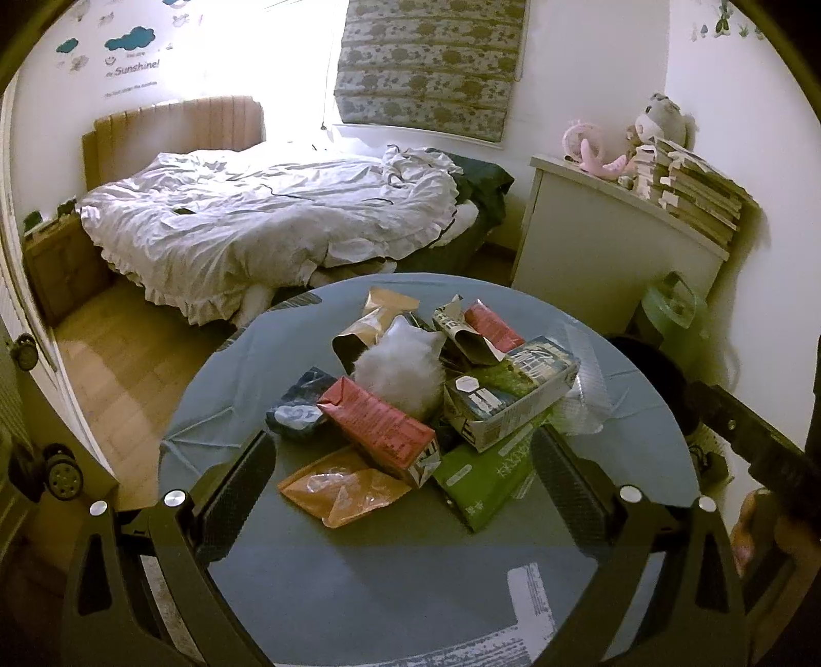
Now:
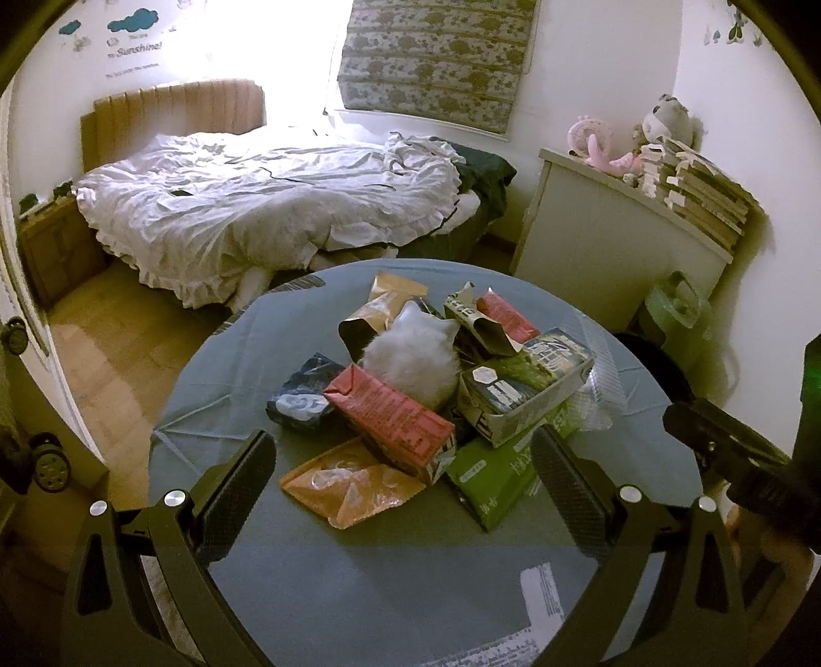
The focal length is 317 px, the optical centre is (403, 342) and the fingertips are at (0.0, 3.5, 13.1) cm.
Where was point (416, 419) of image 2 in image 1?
[399, 426]
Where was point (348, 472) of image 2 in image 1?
[340, 476]
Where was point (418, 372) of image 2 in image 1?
[403, 383]
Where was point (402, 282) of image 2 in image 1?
[394, 297]
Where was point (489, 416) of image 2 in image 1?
[472, 423]
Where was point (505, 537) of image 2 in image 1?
[491, 538]
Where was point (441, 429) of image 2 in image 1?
[422, 435]
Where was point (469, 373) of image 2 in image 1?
[452, 382]
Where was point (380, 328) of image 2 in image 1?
[370, 342]
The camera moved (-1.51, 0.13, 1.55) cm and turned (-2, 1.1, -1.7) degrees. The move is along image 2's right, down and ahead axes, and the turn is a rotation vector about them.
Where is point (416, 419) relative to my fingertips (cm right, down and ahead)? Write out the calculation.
Match in image 1: (399, 426)
Lens distortion: small
Corrected for the turn = (399, 426) rotated by (2, -1.1, 1.7) degrees = (391, 414)
Disparity in x = 391 - 416 = -25 px
Pixels from centre = 391 - 403 = -12 px
Depth = (focal length × move right - pixels from centre × move ahead) / disparity = (317 × (-1.51) - (-12) × 1.55) / (-25) = (-478.67 - (-18.6)) / (-25) = -460.07 / (-25) = 18.4 cm
Right of the camera = (x - centre x) × depth / focal length = (416 - 403) × 18.4 / 317 = 0.8 cm
Down from the camera = (y - centre y) × depth / focal length = (419 - 342) × 18.4 / 317 = 4.5 cm
From the fingertips = (right, down, depth) - fingertips = (0.8, 4.5, 18.4) - (0.0, 3.5, 13.1) = (0.8, 1.0, 5.3) cm
If I closed now, would that point be between the fingertips? no
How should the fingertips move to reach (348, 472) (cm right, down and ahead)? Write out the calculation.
Match in image 1: (340, 476)
Lens distortion: too large to triangulate
Depth ≈ 18.6 cm
Right of the camera ≈ -3.5 cm
Down from the camera ≈ 8.2 cm
From the fingertips = (right, down, depth) - fingertips = (-3.5, 8.2, 18.6) - (0.0, 3.5, 13.1) = (-3.5, 4.7, 5.5) cm
If I closed now, would that point be between the fingertips? no
